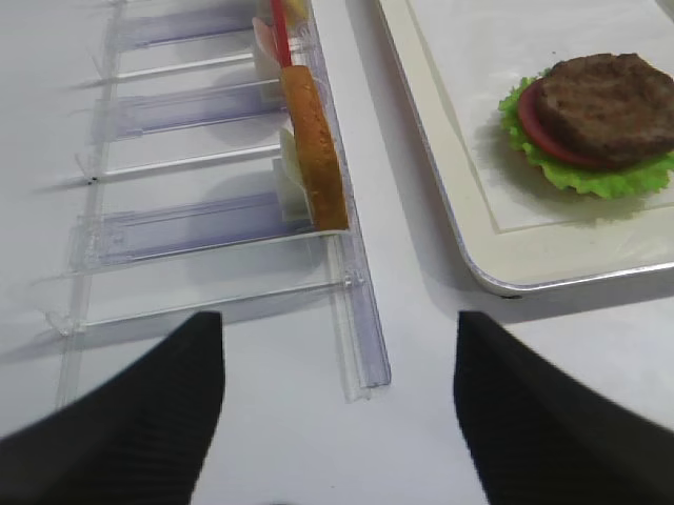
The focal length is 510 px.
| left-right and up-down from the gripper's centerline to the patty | Right by 167 millimeters, then up by 24 millimeters |
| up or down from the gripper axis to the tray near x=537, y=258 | Down |
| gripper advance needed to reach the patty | 225 millimeters |
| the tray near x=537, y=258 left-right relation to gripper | Right |
